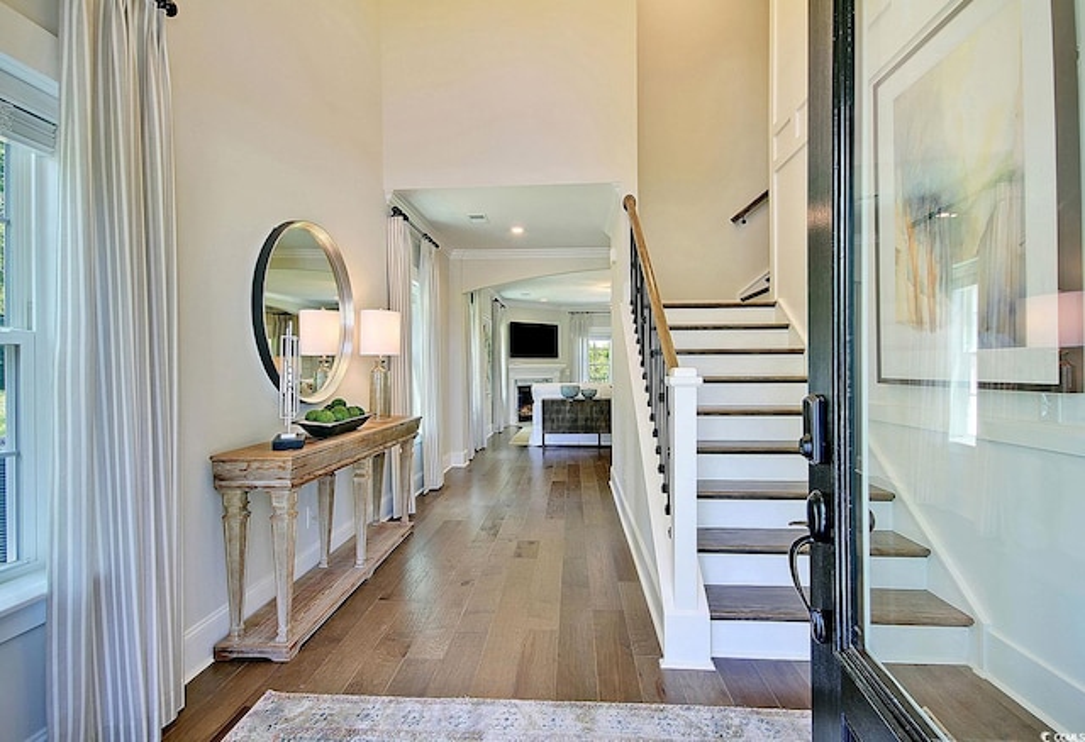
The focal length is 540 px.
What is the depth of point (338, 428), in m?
2.725
